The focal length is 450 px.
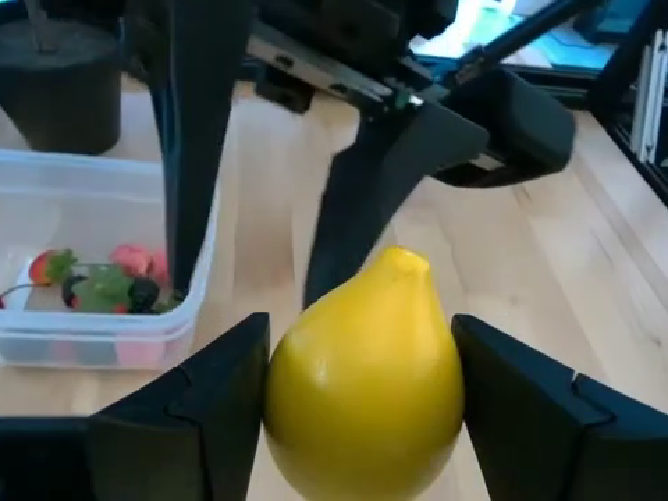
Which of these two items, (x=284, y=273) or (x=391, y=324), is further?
(x=284, y=273)

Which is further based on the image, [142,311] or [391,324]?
[142,311]

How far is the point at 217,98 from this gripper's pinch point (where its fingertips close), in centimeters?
8.0

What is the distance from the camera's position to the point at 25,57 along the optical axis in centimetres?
34.7

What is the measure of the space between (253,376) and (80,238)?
0.980ft

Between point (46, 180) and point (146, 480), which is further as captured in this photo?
point (46, 180)

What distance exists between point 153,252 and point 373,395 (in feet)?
0.915

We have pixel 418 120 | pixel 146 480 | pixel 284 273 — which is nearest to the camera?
pixel 146 480

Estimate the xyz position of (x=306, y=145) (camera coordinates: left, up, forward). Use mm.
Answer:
(29, 111, 479)

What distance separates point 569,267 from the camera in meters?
0.426

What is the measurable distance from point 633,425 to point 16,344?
0.290 m

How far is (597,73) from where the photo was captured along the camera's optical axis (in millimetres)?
641

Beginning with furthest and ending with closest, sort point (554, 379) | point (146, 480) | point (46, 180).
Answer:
point (46, 180)
point (554, 379)
point (146, 480)

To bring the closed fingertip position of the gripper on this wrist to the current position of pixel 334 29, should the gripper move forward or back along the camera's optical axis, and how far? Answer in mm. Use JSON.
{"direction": "forward", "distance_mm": 36}

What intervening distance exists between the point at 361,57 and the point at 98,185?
0.223m

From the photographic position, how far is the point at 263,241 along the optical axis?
383 millimetres

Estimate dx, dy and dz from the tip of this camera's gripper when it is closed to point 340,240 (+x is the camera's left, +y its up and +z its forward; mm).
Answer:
(5, 24, 58)

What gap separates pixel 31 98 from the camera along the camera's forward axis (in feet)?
1.120

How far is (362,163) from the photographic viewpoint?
172mm

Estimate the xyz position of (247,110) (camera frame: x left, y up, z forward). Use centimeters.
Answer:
(9.8, 15.7, 50.3)

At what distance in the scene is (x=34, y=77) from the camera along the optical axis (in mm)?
327

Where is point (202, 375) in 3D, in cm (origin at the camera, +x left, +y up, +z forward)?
(2.1, -2.0, 7.1)

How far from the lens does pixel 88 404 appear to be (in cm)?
27.4

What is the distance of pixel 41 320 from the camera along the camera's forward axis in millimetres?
222

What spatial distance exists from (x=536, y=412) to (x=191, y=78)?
0.117 meters

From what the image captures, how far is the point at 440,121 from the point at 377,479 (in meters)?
0.116

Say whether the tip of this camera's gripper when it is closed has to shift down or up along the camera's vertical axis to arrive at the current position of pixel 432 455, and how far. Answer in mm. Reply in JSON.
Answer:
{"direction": "down", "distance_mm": 26}
